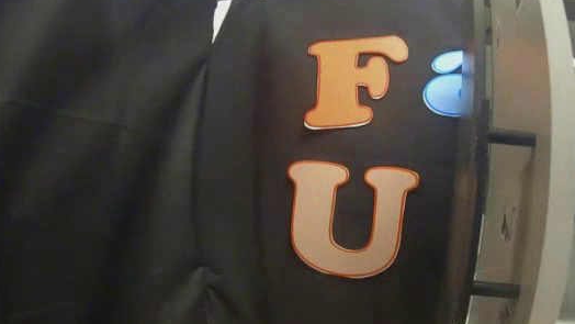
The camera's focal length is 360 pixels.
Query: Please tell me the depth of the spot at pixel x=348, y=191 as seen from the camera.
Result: 83.9cm.
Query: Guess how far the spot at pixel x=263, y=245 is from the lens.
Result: 89.1cm.
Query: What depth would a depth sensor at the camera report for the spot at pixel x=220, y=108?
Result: 98.2cm.
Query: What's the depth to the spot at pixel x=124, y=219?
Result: 68.1cm.
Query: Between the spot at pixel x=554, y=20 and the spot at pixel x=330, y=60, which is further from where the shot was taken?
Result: The spot at pixel x=330, y=60.
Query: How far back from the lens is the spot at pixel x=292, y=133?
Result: 92.9cm.
